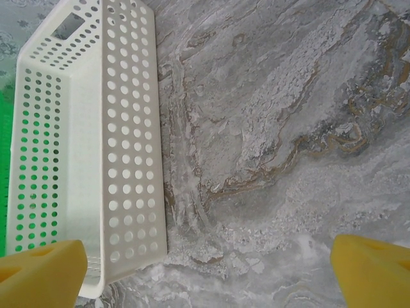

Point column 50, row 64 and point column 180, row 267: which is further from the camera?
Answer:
Farther: point column 50, row 64
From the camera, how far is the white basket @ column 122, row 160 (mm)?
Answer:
Its depth is about 240 mm.
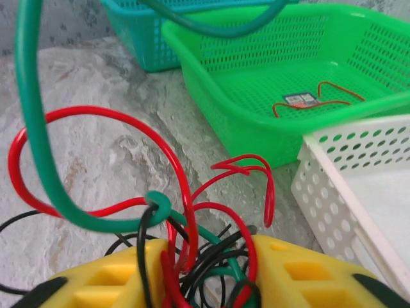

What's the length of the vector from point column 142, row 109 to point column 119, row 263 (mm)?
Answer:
Roughly 301 mm.
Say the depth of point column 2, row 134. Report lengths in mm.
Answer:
Somewhere near 298 mm.
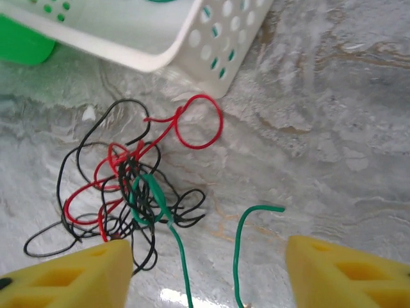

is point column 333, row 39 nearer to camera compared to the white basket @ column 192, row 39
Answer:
No
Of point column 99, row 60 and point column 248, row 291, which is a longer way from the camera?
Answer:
Probably point column 99, row 60.
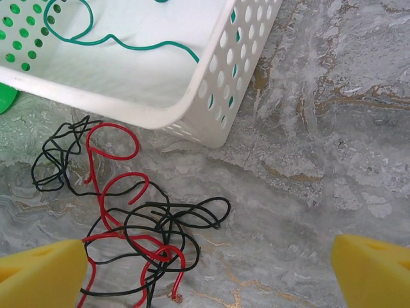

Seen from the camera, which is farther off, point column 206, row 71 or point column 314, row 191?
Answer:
Probably point column 314, row 191.
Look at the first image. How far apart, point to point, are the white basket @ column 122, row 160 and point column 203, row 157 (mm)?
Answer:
approx 79 mm
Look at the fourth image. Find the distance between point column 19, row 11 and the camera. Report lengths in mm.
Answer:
I'd say 245 mm.
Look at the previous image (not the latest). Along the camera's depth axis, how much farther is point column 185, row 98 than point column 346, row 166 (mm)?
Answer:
63 mm more distance.
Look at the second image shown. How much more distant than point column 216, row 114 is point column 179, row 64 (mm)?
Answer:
I'd say 152 mm.
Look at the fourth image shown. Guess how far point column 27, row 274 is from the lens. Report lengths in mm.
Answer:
Its depth is about 66 mm.
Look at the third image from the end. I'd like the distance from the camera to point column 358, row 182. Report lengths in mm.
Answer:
The depth is 277 mm.
